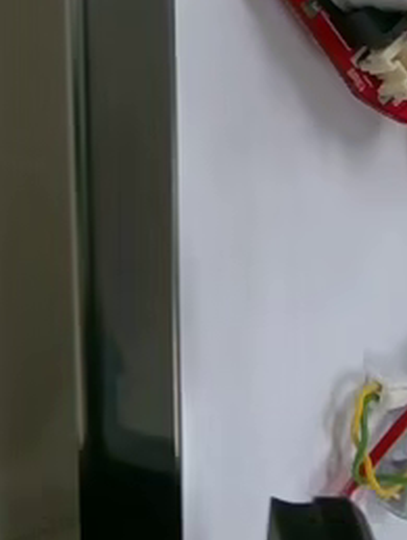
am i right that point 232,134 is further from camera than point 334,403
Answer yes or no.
No

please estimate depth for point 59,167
110 mm

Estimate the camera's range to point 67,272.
115 mm

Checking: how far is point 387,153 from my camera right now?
138 mm

